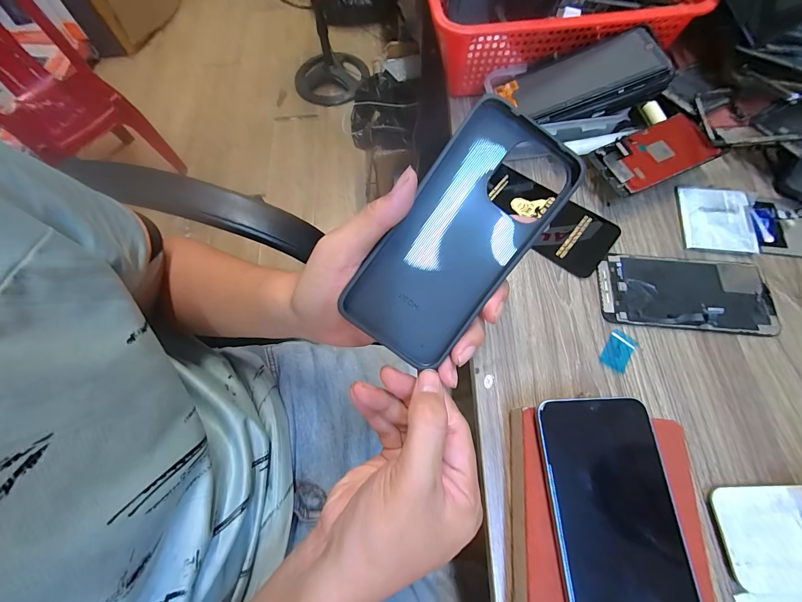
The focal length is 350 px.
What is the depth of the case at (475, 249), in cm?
22.5
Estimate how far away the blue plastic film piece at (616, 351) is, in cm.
31.7
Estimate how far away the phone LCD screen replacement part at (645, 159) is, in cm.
36.0
